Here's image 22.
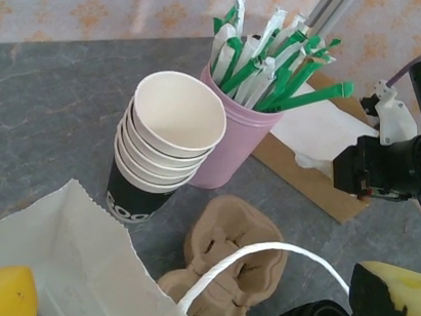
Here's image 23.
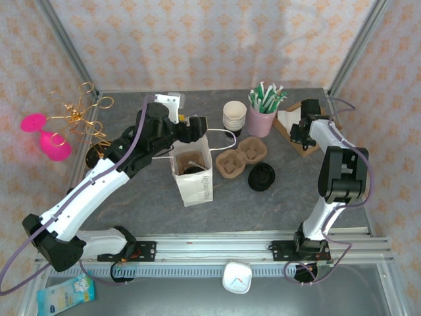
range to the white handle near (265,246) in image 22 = 21.8 cm.
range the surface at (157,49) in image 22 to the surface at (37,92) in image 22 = 22.5 cm.
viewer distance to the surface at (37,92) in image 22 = 51.7 cm.
